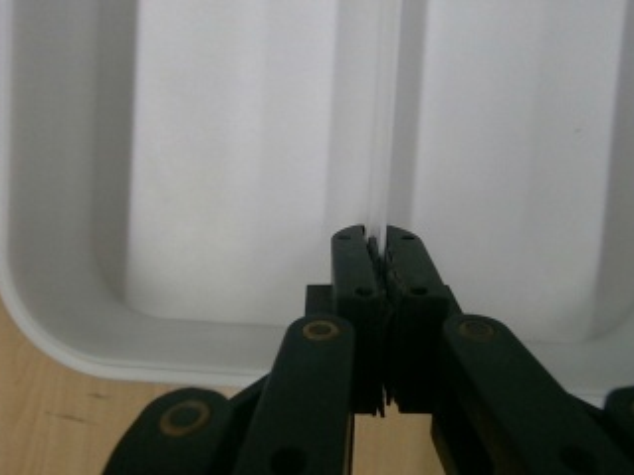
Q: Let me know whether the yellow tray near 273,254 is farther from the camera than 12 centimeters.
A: no yellow tray visible
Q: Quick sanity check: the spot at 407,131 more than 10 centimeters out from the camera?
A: yes
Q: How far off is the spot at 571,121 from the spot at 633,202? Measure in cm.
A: 4.5 centimeters
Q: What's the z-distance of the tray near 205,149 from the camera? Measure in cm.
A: 19.6 centimeters
